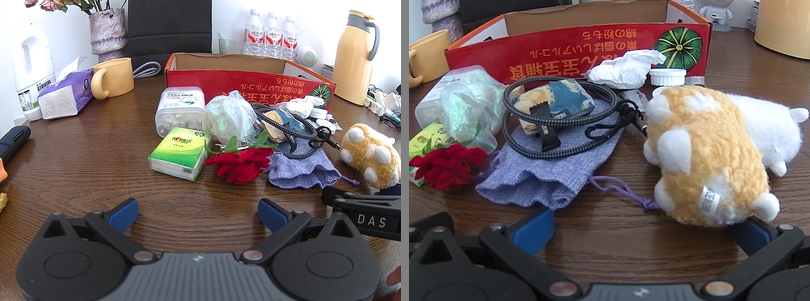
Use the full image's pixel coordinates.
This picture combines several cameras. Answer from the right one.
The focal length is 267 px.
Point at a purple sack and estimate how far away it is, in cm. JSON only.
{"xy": [556, 169], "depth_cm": 16.4}
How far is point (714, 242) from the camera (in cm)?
14.5
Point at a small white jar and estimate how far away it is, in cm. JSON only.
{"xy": [667, 77], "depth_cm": 27.5}
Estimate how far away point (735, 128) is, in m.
0.116
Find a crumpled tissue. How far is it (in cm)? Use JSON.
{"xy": [626, 68], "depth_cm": 25.4}
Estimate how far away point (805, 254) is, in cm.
7.4
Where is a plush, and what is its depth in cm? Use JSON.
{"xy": [709, 154], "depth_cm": 10.5}
